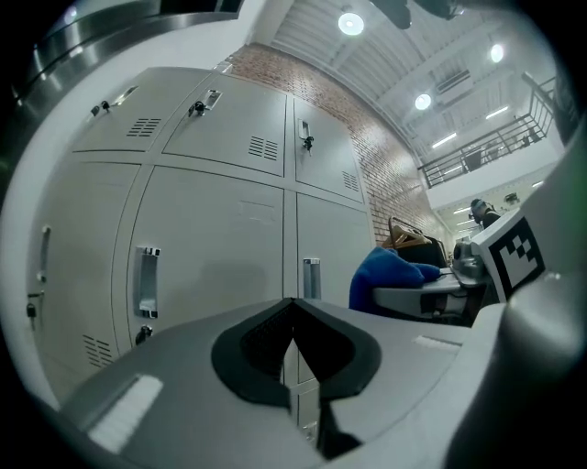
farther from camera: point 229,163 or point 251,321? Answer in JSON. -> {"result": "point 229,163"}
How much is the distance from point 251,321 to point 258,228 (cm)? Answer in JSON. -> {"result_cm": 19.1}
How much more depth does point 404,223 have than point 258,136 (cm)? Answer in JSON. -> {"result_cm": 89.6}
